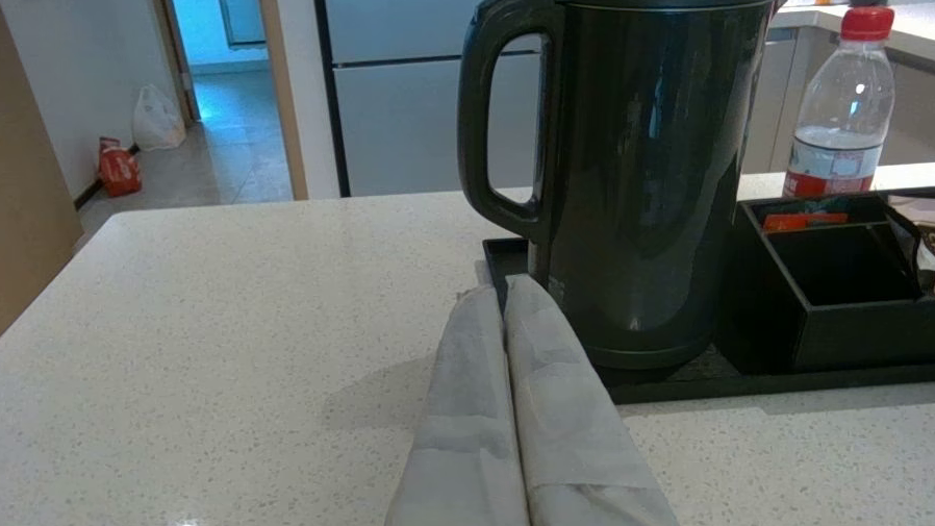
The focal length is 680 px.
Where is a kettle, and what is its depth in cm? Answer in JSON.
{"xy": [653, 36], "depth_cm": 37.6}
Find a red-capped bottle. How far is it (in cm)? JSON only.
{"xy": [852, 89], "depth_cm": 50.1}
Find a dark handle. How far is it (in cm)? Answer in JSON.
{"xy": [519, 13], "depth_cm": 39.9}
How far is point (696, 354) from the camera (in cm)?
50.2
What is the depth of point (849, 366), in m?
0.46
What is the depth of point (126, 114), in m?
3.82
